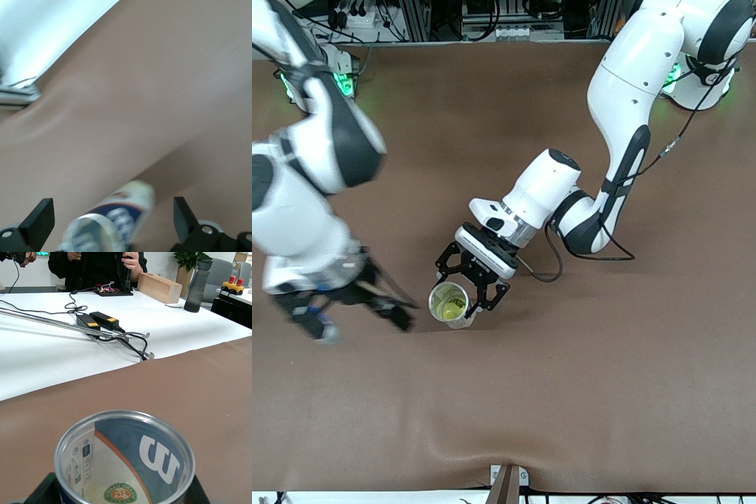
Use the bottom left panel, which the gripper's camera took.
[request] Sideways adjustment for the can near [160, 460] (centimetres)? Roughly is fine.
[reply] 3 centimetres right
